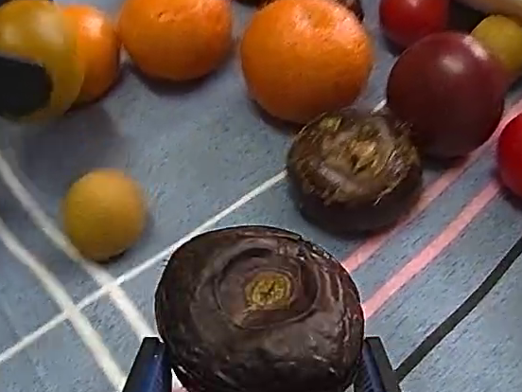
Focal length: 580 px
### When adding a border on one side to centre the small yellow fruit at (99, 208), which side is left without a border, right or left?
Right.

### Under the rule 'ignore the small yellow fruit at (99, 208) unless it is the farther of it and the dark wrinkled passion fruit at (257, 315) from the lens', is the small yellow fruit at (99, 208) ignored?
No.

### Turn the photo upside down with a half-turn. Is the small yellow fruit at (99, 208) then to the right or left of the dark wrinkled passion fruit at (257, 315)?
Right.

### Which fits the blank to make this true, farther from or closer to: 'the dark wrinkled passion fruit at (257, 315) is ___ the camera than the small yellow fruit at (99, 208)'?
Closer to.

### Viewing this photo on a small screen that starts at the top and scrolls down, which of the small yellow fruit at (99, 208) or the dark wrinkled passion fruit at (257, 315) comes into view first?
The small yellow fruit.

